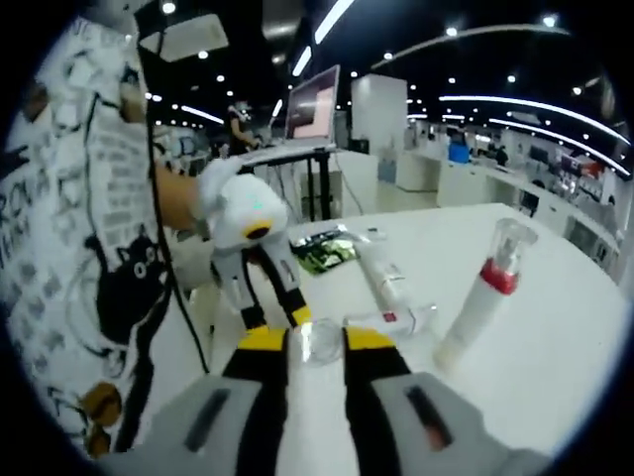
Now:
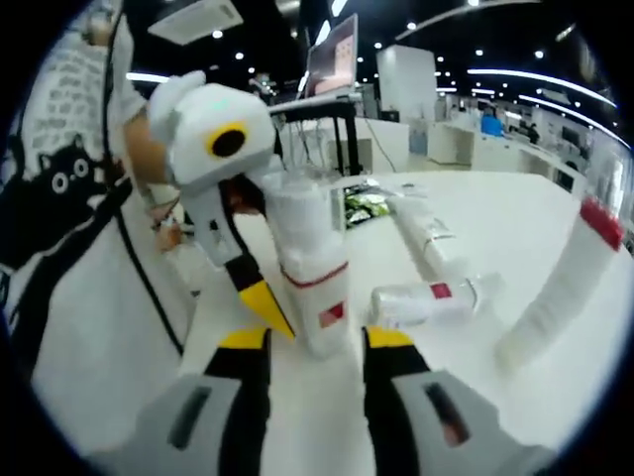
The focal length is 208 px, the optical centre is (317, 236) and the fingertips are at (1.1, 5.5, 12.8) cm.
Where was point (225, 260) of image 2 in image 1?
[242, 307]
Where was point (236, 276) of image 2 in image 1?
[246, 319]
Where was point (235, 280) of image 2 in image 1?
[245, 320]
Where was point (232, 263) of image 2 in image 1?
[246, 310]
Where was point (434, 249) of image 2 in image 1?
[388, 288]
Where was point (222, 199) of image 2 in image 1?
[244, 261]
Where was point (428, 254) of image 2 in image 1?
[383, 291]
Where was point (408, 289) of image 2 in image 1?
[367, 316]
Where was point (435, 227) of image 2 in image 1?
[390, 271]
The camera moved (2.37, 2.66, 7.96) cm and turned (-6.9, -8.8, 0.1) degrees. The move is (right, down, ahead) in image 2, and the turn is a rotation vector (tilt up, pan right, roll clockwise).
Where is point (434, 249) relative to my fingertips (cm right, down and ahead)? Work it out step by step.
Match in image 1: (388, 288)
Lens distortion: too large to triangulate
Depth ≈ 17.7 cm
Right of the camera ≈ 11.3 cm
Down from the camera ≈ 1.2 cm
From the fingertips = (right, down, depth) − fingertips = (11.3, 1.2, 17.7) − (1.1, 5.5, 12.8) = (10.2, -4.3, 4.9) cm
Between the fingers? no
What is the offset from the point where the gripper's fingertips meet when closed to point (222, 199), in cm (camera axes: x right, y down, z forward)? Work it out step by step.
Match in image 1: (244, 261)
Lens distortion: small
Without the rotation = (244, 261) rotated by (6.9, 8.8, -0.1) degrees = (279, 235)
Parallax in x = 279 − 222 = 57 px
Pixels from centre = 279 − 317 = -38 px
Depth = (focal length × move right − pixels from centre × move ahead) ÷ parallax = (208 × 2.37 − (-38) × 7.96) ÷ 57 = (492.96 − (-302.48)) ÷ 57 = 795.44 ÷ 57 = 14.0 cm
Right of the camera ≈ -6.9 cm
Down from the camera ≈ -2.7 cm
From the fingertips = (right, down, depth) − fingertips = (-6.9, -2.7, 14.0) − (1.1, 5.5, 12.8) = (-8.0, -8.2, 1.2) cm
Between the fingers? no
